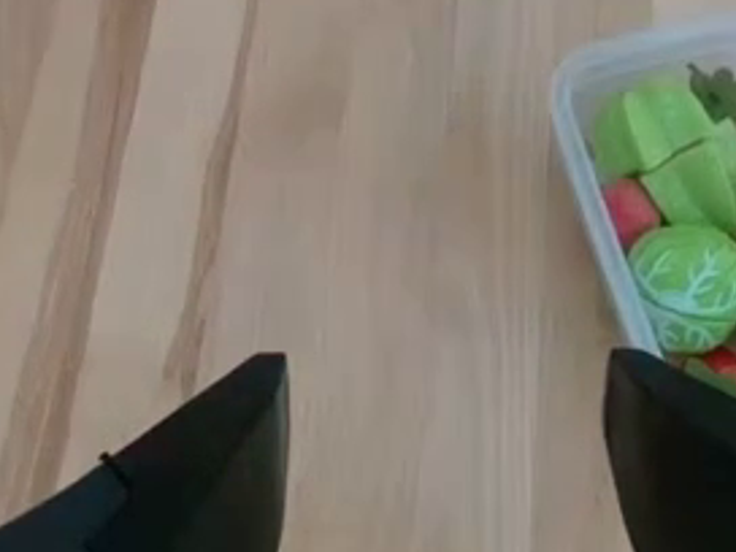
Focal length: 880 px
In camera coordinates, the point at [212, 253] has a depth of 0.373 m.
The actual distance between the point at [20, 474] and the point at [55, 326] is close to 0.060 m.
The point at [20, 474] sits 0.345 m from the camera.
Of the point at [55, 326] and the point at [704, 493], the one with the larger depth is the point at [55, 326].
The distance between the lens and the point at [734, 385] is 0.337 m.
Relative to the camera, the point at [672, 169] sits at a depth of 0.350 m.
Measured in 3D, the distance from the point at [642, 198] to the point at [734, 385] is 0.081 m.
